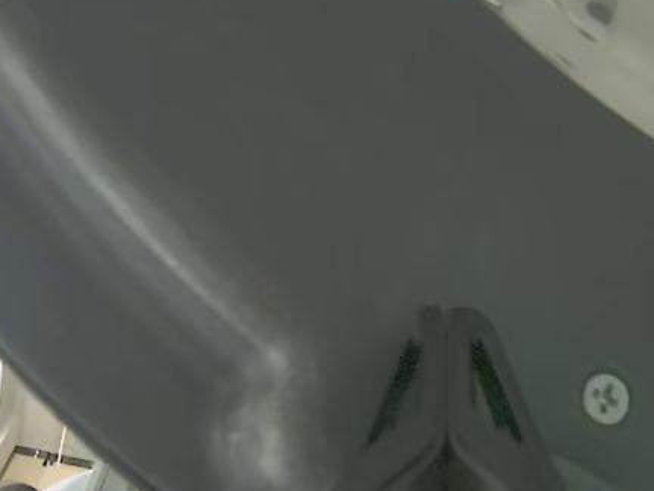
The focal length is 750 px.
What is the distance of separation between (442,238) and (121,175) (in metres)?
0.051

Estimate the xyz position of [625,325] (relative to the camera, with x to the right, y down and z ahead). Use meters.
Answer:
(0.051, 0.014, 0.123)

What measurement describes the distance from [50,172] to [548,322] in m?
0.081

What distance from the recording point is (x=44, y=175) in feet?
0.381

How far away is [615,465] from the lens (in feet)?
0.383

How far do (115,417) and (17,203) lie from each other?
0.112 ft

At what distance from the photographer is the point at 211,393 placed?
4.45 inches

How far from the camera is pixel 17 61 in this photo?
0.389 ft

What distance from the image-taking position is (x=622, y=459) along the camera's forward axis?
117 millimetres

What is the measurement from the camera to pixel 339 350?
0.375 feet

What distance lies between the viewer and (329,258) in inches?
4.65

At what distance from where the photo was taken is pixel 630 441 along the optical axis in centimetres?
11.8

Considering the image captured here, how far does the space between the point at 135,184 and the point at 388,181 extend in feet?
0.128

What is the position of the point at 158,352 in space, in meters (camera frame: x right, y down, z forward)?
(-0.025, 0.016, 0.114)

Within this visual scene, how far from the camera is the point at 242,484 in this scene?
0.110 m

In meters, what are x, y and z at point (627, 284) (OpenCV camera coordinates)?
(0.052, 0.007, 0.125)

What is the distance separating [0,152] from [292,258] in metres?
0.045
